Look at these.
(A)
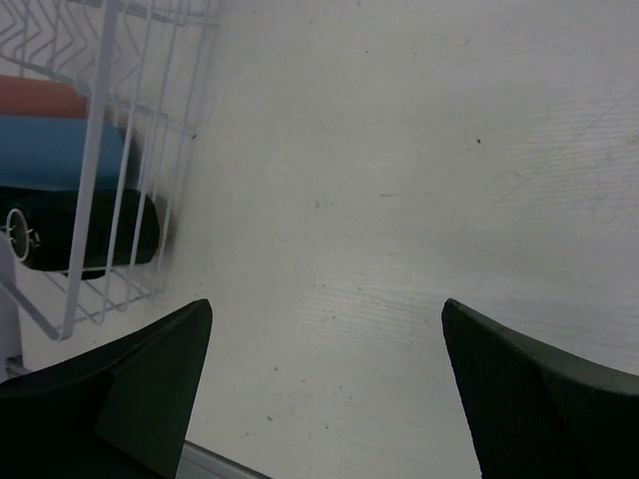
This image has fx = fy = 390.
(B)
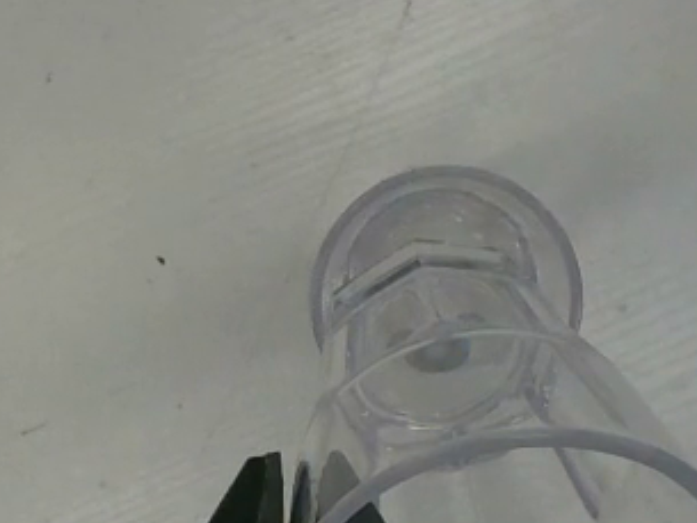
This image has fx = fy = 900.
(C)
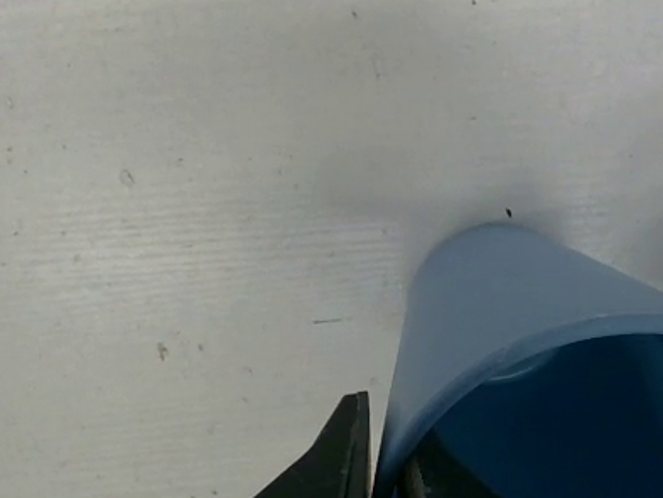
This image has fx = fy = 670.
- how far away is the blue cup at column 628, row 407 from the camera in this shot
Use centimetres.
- 17.5 centimetres
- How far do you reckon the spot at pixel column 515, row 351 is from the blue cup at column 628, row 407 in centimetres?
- 9.4 centimetres
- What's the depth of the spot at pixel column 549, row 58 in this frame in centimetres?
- 20.2 centimetres
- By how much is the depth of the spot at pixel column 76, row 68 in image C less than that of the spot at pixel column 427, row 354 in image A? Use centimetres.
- 7.3 centimetres
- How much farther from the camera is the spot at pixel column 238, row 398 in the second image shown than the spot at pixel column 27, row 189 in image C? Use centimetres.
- 5.9 centimetres
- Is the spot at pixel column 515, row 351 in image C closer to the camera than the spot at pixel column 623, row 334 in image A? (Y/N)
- Y
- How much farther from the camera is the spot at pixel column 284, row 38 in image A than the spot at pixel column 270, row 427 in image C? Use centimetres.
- 7.6 centimetres
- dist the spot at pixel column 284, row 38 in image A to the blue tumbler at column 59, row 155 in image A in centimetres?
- 24.6 centimetres
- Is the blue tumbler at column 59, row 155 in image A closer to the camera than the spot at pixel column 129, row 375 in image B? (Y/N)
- N
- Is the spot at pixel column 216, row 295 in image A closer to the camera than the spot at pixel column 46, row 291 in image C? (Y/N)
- N
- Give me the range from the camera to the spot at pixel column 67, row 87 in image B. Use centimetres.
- 28.2 centimetres
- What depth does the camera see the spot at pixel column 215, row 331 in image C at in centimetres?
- 24.4 centimetres
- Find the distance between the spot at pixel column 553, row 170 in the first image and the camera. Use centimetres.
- 23.6 centimetres
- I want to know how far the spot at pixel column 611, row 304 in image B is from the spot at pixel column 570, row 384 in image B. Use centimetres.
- 2.9 centimetres
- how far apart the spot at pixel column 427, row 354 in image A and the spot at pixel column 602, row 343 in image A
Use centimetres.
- 10.9 centimetres
